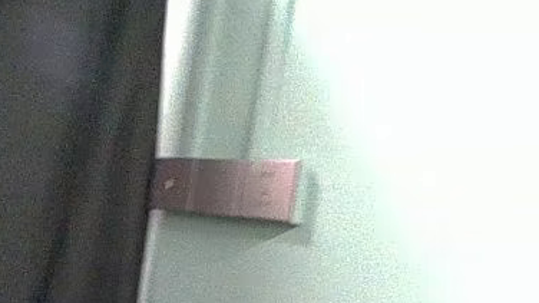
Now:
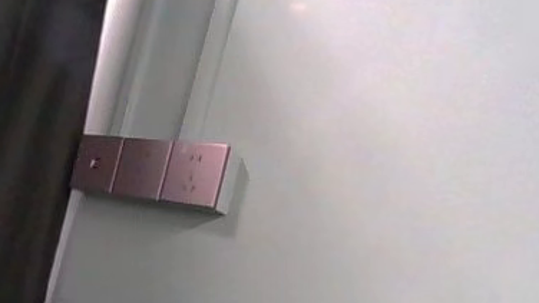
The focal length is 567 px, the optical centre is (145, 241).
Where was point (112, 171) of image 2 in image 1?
[188, 190]
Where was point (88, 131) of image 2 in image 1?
[162, 154]
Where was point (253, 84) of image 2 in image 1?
[315, 97]
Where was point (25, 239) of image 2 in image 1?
[114, 259]
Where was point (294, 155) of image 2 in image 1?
[361, 164]
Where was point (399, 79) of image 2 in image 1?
[459, 84]
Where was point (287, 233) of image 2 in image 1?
[360, 239]
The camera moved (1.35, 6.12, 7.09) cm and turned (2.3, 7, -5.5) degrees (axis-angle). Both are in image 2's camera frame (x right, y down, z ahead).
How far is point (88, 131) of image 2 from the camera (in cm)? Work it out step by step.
Match in image 1: (162, 154)
Lens distortion: small
Corrected for the turn = (162, 154) rotated by (-2.3, -7, 5.5) degrees = (100, 176)
Disparity in y = 176 - 131 = 45 px
Pixels from centre = 176 - 241 = -65 px
Depth = (focal length · move down - pixels from centre · move ahead) / disparity = (567 · 6.12 - (-65) · 7.09) / 45 = (3470.04 - (-460.85)) / 45 = 3930.89 / 45 = 87.4 cm
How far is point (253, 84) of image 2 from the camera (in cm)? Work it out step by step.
Match in image 1: (315, 97)
Lens distortion: small
Corrected for the turn = (315, 97) rotated by (-2.3, -7, 5.5) degrees = (252, 138)
Disparity in y = 138 - 84 = 54 px
Pixels from centre = 138 - 241 = -103 px
Depth = (focal length · move down - pixels from centre · move ahead) / disparity = (567 · 6.12 - (-103) · 7.09) / 54 = (3470.04 - (-730.27)) / 54 = 4200.31 / 54 = 77.8 cm
